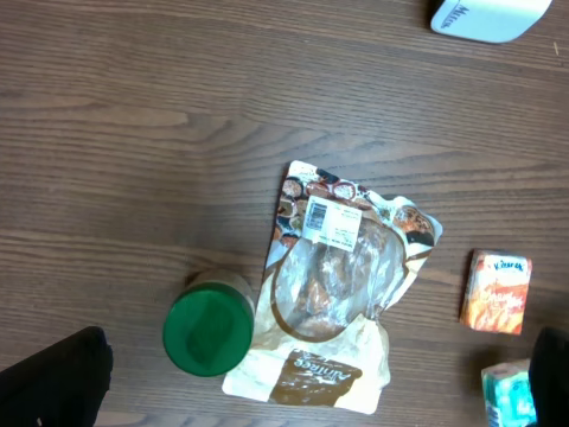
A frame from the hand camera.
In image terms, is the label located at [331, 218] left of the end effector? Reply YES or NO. NO
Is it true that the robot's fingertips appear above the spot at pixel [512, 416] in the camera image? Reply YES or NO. YES
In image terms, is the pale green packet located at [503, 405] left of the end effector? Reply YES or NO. NO
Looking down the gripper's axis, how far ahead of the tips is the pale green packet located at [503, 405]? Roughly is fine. Roughly 6 inches
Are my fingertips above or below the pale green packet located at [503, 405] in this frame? Above
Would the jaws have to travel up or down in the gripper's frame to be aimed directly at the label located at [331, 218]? Down
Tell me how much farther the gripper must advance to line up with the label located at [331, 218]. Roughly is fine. Roughly 9 inches
